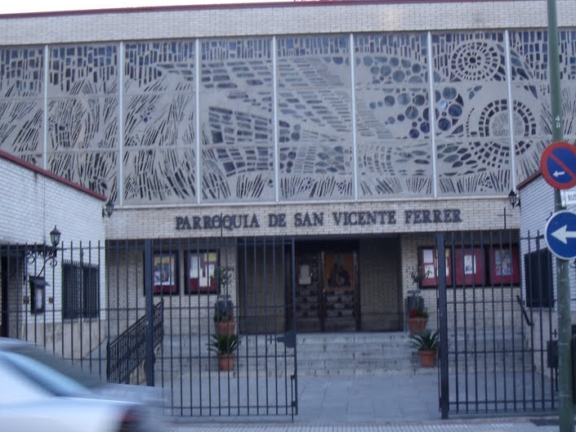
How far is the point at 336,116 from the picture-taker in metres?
23.8

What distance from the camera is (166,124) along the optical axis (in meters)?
24.1

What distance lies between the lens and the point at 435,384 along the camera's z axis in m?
17.1

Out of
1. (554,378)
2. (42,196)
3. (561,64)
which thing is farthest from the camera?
(561,64)

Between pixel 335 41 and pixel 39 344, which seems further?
pixel 335 41

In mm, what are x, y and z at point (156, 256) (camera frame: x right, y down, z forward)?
(-3532, 1074, 24136)

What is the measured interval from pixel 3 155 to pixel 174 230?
971cm

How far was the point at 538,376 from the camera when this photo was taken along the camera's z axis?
1728cm

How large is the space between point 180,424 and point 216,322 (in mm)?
5999

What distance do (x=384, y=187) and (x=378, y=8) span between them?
15.8 ft

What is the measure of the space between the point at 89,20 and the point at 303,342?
10.7m

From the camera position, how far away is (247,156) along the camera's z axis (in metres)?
23.9

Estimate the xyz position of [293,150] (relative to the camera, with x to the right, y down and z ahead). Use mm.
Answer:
(153, -1740, 23815)

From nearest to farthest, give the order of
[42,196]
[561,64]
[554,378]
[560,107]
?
[560,107] < [554,378] < [42,196] < [561,64]

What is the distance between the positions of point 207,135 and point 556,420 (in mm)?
13654

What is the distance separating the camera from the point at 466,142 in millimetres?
23735

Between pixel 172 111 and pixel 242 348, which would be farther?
pixel 172 111

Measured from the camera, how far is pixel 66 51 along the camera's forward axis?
80.0 ft

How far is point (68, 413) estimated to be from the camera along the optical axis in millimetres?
6325

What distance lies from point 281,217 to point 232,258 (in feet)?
5.86

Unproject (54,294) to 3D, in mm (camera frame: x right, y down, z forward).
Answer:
(-3993, 1339, 15395)

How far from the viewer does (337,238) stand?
24.8 m

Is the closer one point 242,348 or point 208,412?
point 208,412
